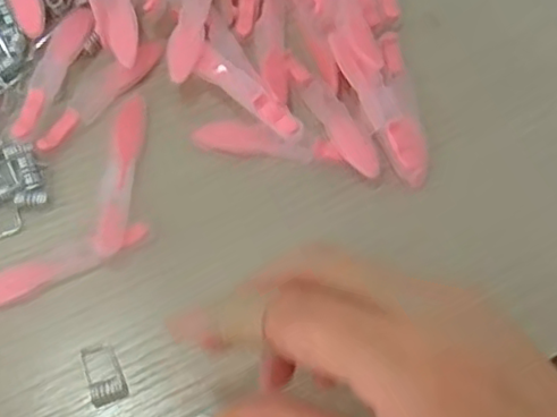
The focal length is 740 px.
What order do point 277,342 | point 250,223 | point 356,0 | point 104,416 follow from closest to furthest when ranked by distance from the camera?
point 277,342, point 104,416, point 250,223, point 356,0

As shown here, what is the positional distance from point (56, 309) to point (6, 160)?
0.073 metres

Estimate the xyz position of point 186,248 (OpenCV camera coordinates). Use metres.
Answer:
(-0.039, 0.017, 0.314)

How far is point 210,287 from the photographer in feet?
1.009

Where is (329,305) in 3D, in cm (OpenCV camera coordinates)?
(1.5, 2.8, 21.5)

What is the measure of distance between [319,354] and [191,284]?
11.0cm

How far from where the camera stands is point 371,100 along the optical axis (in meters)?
0.331

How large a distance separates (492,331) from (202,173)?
6.12 inches

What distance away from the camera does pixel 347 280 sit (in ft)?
0.736

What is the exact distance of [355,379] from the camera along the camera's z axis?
20.8cm

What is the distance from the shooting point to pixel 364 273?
0.745 ft

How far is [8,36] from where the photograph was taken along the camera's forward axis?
35.2 centimetres

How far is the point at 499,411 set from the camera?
206 mm

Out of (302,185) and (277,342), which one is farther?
(302,185)

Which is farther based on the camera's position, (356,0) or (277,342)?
(356,0)

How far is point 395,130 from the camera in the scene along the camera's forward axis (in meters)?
0.327

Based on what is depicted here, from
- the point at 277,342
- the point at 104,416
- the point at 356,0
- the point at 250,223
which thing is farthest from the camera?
the point at 356,0

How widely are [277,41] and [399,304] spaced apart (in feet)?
0.574

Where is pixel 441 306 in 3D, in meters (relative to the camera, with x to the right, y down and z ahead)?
(0.048, 0.029, 0.222)

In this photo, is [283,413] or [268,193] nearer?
[283,413]

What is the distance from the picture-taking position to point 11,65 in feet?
1.135

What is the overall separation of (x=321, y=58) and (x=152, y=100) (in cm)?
8.3

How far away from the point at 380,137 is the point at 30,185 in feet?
0.512
